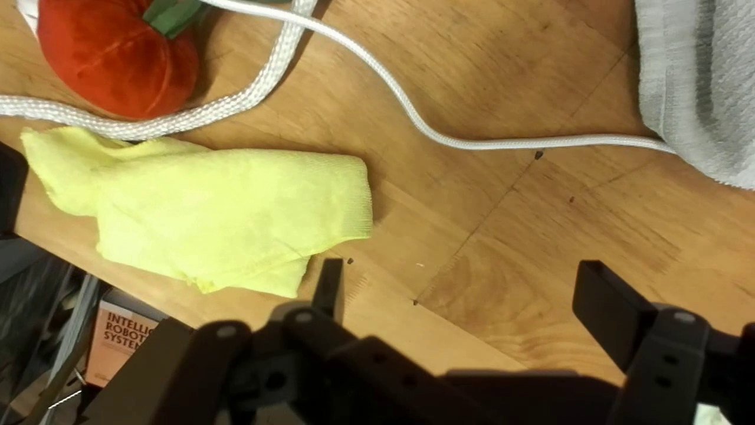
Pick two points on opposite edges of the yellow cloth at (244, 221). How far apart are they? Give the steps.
Actual span ≈ 21.6 cm
Edge pixels: (50, 201), (370, 234)
Span in the image = √((370 − 50)² + (234 − 201)²) = 322 px
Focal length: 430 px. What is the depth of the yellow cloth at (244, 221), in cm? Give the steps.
Distance = focal length × actual span / span in the image = 430 × 21.6 / 322 = 28.8 cm
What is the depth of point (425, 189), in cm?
31.7
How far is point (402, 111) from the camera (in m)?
0.30
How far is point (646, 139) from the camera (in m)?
0.28
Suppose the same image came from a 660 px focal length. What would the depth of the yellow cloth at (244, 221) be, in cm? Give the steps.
Distance = focal length × actual span / span in the image = 660 × 21.6 / 322 = 44.3 cm
